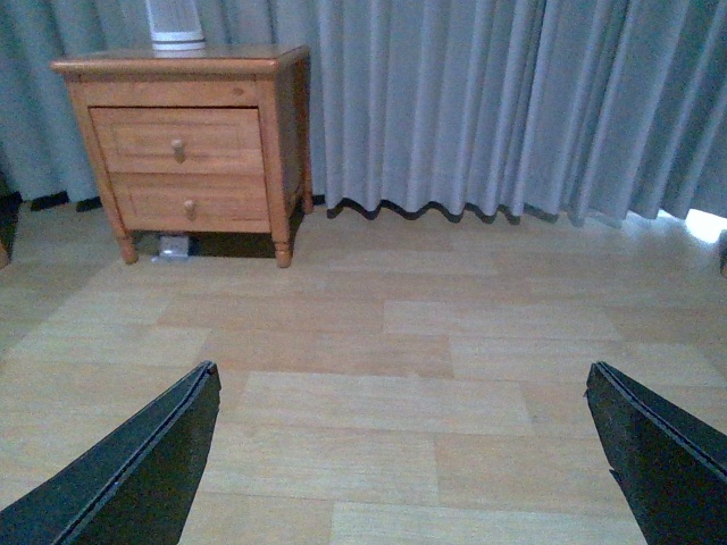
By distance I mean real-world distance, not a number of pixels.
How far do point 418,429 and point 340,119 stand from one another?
85.7 cm

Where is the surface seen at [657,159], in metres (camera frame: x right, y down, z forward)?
(0.813, -0.328, 1.242)

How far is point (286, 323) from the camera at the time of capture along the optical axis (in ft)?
3.30

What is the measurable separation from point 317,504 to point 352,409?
0.19m

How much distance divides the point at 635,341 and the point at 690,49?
0.72m

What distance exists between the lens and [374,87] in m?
1.18

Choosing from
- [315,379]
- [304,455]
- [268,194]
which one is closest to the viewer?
[304,455]

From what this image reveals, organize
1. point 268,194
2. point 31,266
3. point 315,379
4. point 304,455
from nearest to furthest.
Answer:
point 304,455 < point 315,379 < point 268,194 < point 31,266

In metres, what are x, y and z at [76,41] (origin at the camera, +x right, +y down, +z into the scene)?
(-0.729, -0.601, 1.138)

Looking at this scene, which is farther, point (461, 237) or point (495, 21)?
point (461, 237)

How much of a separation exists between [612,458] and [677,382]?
3.094 feet

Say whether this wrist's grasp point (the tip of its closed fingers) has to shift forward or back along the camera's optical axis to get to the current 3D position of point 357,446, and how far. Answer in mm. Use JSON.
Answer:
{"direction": "forward", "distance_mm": 623}

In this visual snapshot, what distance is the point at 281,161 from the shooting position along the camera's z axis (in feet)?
3.25

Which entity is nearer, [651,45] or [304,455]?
[304,455]

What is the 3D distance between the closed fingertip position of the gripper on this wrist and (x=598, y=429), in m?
0.04

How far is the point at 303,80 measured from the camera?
116.0 centimetres

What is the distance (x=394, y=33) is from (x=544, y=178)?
587 millimetres

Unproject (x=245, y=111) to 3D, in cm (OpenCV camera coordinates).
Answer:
(-24.4, -34.4, 93.2)

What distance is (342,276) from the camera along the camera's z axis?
1.17 m

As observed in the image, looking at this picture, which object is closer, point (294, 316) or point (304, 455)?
point (304, 455)

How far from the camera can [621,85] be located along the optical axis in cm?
114.2

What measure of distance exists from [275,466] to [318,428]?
95mm

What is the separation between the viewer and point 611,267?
120.4 cm

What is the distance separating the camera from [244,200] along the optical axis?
3.398 feet

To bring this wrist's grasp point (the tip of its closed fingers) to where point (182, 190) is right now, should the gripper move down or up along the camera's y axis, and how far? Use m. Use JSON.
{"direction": "up", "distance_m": 0.223}

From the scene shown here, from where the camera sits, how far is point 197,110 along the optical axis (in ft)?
3.08

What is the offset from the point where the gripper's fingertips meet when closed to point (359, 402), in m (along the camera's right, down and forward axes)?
(-0.015, 0.200, 0.707)
